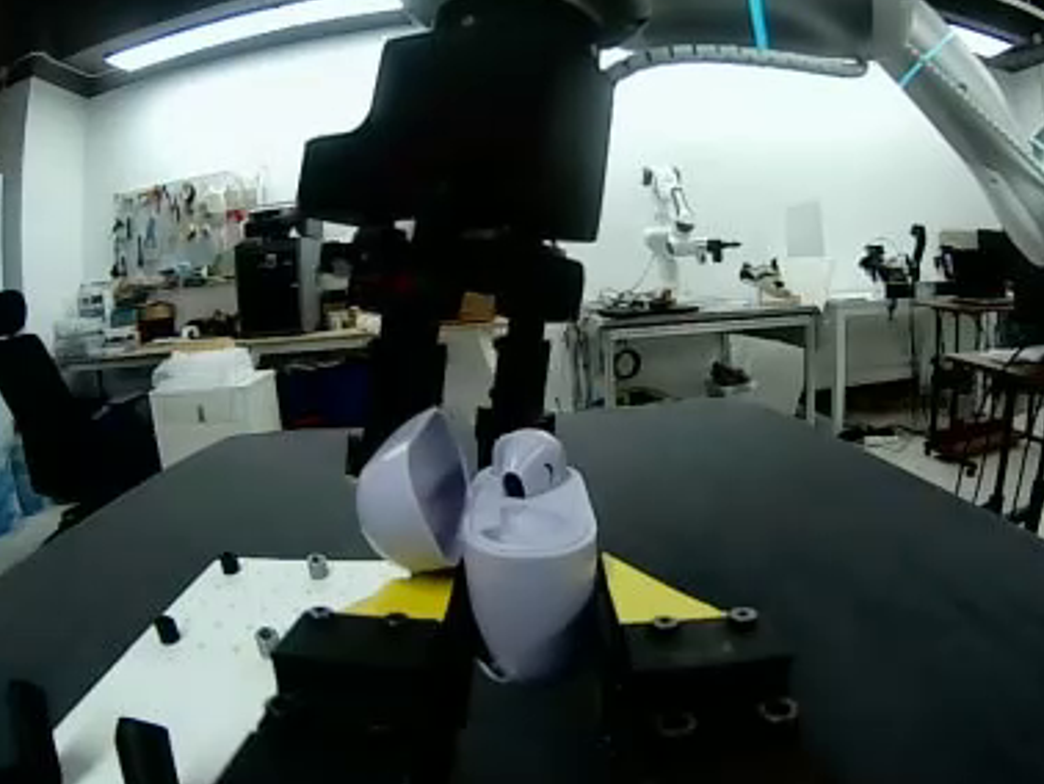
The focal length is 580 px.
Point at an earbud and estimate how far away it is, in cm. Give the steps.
Pixel: (528, 459)
Edges: (497, 477), (561, 445)
Apparent size = √((561 − 497)² + (477 − 445)²) = 72 px
Physical size ≈ 1.4 cm
Distance from the camera = focal length × physical size ÷ apparent size = 580 × 1.4 ÷ 72 = 11.3 cm
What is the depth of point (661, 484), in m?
0.45
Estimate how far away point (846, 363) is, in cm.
323.3
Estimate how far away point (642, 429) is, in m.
0.61
